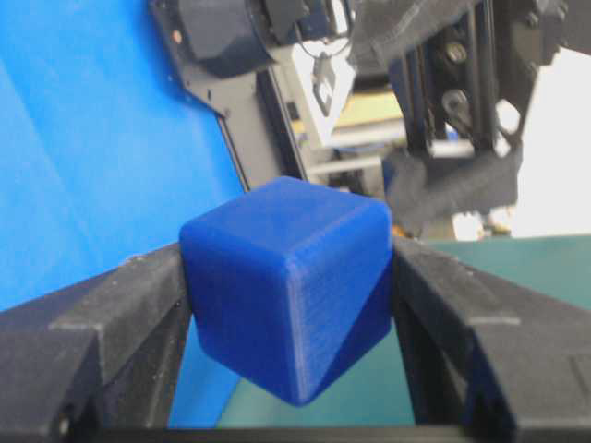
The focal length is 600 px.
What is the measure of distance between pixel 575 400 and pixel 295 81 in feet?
3.194

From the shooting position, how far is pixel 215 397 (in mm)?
635

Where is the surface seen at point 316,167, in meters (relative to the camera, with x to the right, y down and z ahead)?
(0.101, -0.254, 2.465)

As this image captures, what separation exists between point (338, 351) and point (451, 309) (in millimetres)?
44

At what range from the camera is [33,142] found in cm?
42.8

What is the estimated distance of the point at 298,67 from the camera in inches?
39.59

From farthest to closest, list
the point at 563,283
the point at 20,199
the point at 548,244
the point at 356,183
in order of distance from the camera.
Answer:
the point at 356,183, the point at 548,244, the point at 563,283, the point at 20,199

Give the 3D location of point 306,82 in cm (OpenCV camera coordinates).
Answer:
(2.5, -25.3, 103.3)

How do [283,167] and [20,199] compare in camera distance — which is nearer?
[20,199]

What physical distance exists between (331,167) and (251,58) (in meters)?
1.831

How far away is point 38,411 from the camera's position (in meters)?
0.080

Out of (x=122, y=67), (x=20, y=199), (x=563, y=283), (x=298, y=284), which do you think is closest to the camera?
(x=298, y=284)

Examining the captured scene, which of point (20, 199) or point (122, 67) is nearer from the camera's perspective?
point (20, 199)

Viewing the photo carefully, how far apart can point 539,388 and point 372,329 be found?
0.250 ft

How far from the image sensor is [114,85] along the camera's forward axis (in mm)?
511

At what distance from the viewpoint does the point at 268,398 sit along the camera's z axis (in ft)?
2.129

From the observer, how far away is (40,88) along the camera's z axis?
43.6cm

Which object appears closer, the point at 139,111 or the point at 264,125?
the point at 139,111

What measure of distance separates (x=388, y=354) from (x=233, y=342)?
0.551 metres

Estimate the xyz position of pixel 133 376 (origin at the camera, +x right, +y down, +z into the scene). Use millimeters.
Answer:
(-32, 29, 121)

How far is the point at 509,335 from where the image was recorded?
90 millimetres

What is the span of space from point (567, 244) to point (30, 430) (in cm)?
78.9

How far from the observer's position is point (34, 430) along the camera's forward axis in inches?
3.03
